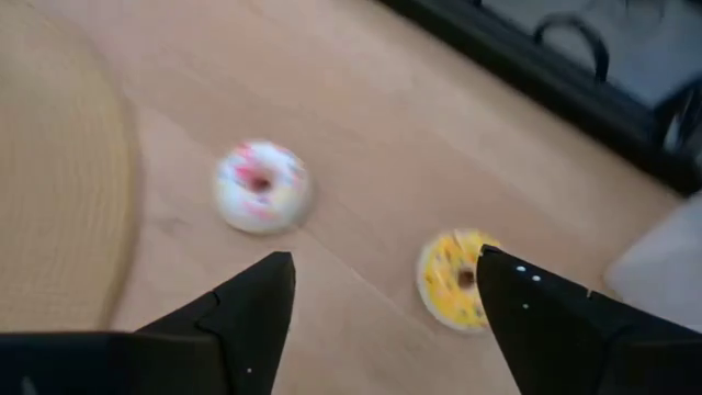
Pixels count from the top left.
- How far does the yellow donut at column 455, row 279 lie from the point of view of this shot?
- 173 millimeters
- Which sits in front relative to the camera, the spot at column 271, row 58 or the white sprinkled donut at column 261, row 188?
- the white sprinkled donut at column 261, row 188
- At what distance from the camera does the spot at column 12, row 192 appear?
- 179 millimeters
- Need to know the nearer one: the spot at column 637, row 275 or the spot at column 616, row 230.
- the spot at column 637, row 275
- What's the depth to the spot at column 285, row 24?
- 241 millimeters
